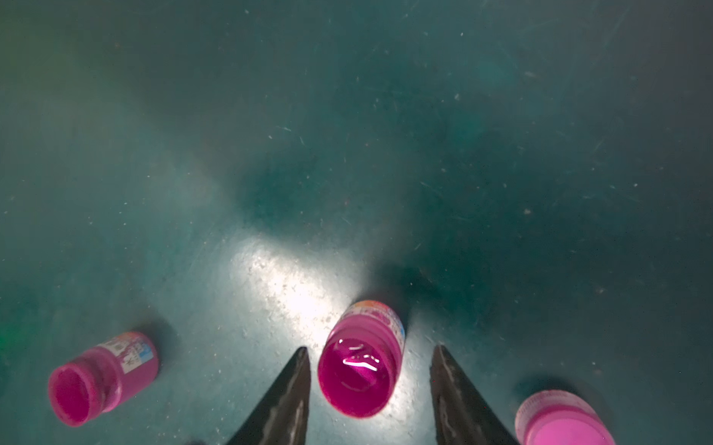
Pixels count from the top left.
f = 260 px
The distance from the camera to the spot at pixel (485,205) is 11.3 cm.
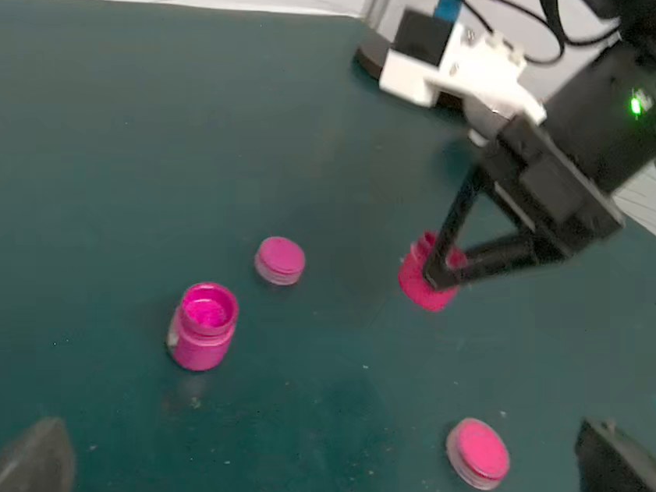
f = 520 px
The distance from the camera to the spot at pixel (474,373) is 37.6 cm.
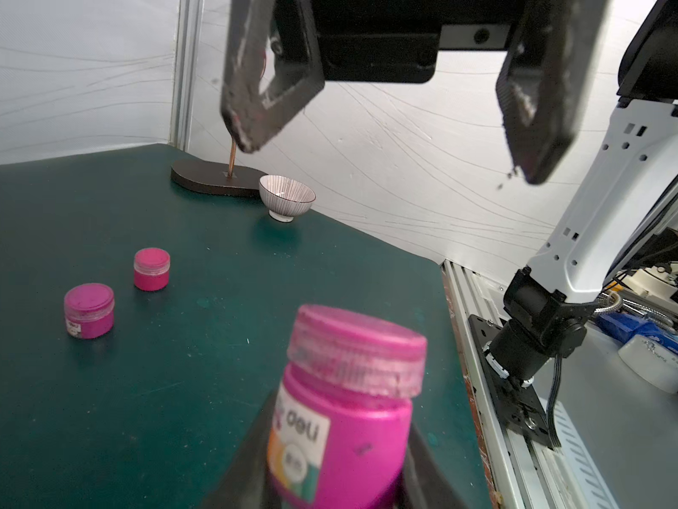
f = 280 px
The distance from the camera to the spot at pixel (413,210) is 67.0 cm.
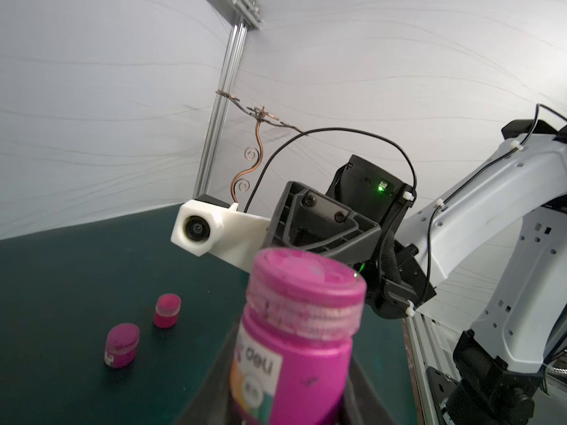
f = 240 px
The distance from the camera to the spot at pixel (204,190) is 83.6 cm.
